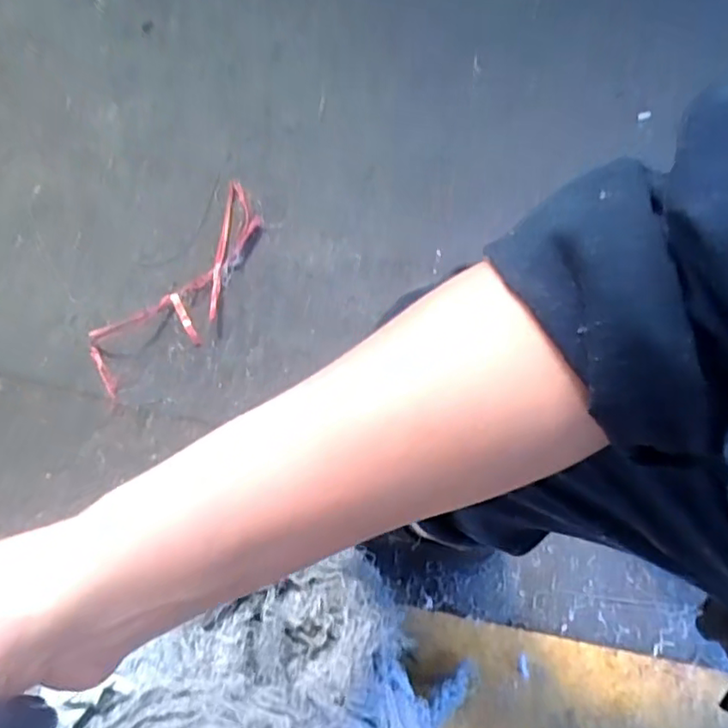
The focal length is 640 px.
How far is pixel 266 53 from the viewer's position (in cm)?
113.4

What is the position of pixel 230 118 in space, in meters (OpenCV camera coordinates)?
(-0.223, -0.409, 1.063)

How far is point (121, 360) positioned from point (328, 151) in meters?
0.503

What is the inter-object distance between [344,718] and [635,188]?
0.498 metres

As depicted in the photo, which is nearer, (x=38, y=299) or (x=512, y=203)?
(x=38, y=299)

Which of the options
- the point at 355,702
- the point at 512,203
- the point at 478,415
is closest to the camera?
the point at 478,415

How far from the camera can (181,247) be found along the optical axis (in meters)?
0.904

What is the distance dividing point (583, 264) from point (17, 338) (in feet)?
2.702

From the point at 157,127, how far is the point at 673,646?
40.94 inches

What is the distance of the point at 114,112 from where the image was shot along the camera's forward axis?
1.050 metres

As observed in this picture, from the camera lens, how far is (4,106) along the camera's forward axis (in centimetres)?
101.9

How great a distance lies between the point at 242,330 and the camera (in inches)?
33.31

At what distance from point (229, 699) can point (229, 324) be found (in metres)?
0.466

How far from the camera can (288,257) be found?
902mm

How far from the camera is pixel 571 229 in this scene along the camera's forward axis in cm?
22.7

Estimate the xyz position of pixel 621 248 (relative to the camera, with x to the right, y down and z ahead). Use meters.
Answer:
(0.089, -0.040, 0.220)

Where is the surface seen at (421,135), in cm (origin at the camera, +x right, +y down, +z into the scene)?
(9.6, -38.7, 107.7)

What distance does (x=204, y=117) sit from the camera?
1058 mm

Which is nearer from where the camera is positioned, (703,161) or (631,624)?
(703,161)

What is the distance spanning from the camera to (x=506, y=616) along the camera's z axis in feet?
2.365

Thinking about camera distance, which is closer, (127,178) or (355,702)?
(355,702)

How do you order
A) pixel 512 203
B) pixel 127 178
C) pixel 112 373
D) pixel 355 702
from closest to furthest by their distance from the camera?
1. pixel 355 702
2. pixel 112 373
3. pixel 127 178
4. pixel 512 203

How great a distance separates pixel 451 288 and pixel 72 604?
0.178 meters
